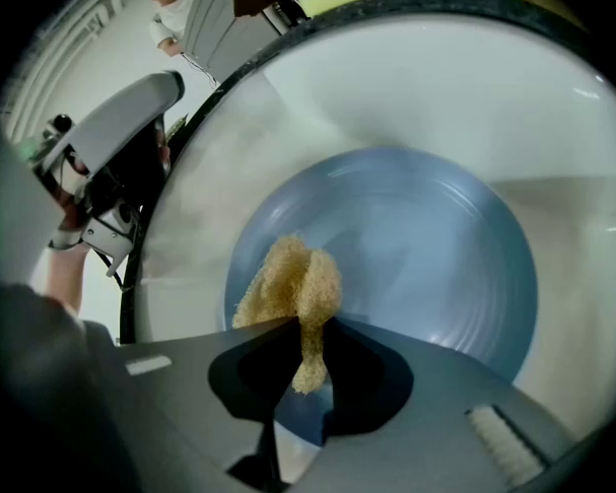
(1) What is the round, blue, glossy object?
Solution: A plate
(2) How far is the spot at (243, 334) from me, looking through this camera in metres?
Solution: 0.069 metres
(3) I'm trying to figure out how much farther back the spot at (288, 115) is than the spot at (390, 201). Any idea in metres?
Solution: 0.035 metres
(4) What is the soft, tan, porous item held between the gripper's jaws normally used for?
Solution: Scrubbing and cleaning
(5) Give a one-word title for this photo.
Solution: Dishwashing
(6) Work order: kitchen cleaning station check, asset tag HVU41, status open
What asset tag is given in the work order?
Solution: HVU41
